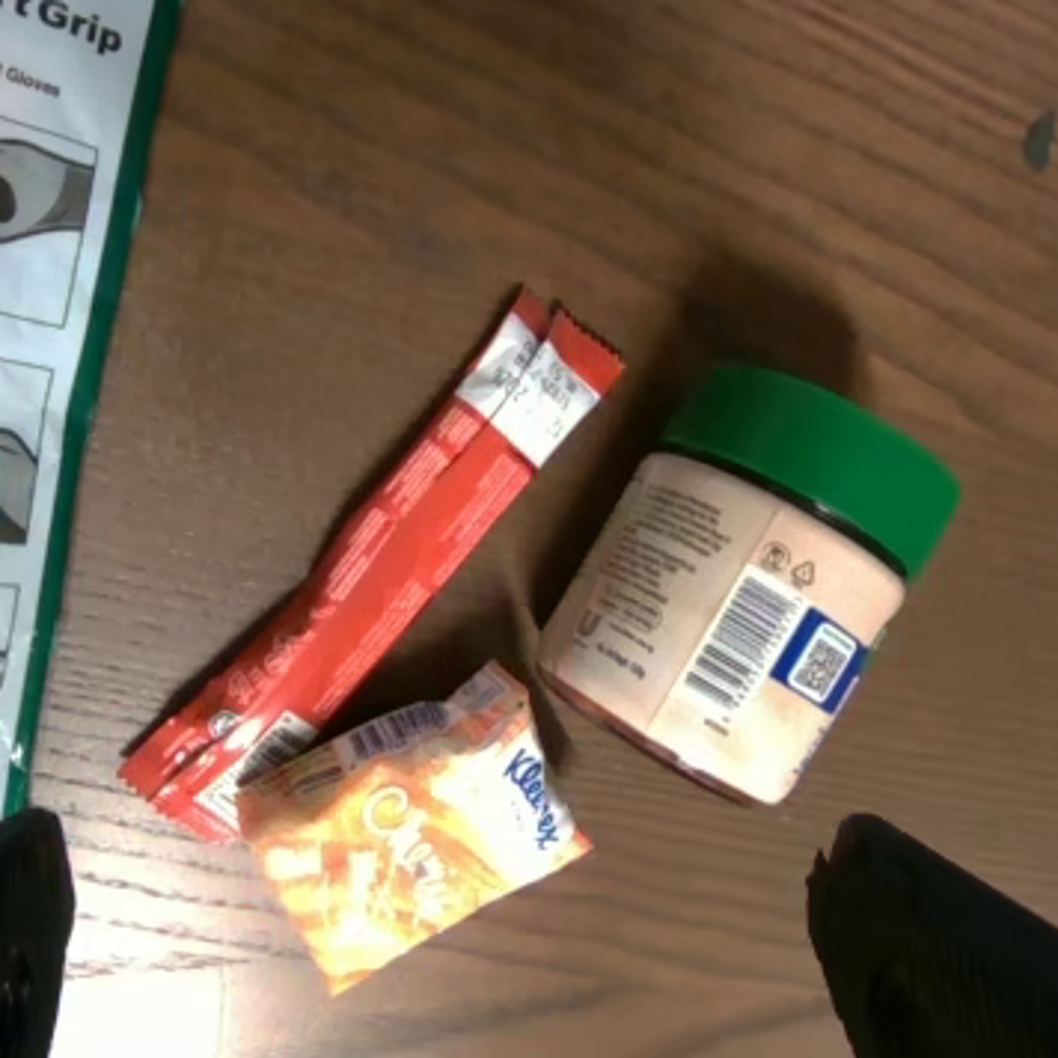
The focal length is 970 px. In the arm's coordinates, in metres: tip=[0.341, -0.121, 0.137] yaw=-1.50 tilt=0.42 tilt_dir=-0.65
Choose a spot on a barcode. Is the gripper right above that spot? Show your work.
Barcode: pixel (723, 676)
Going straight down, the gripper lands at: (264, 577)
Offset right in the picture ≈ 0.086 m
Offset up in the picture ≈ -0.012 m
Picture right, in the arm's axes = (cos(yaw), sin(yaw)) = (cos(-1.50), sin(-1.50)) = (0.071, -0.997)
Picture up, in the arm's axes = (-sin(yaw), cos(yaw)) = (0.997, 0.071)
Move = offset right × picture right + offset up × picture up = 0.086 × (0.071, -0.997) + (-0.012) × (0.997, 0.071) = (-0.006, -0.087) m
Goal = tip + move = (0.341, -0.121) + (-0.006, -0.087) = (0.335, -0.208) m
Distance to move = √((-0.006)² + (-0.087)²) = 0.087 m
Lined up (within 0.02 m)? 0.087 ≥ 0.02, so no
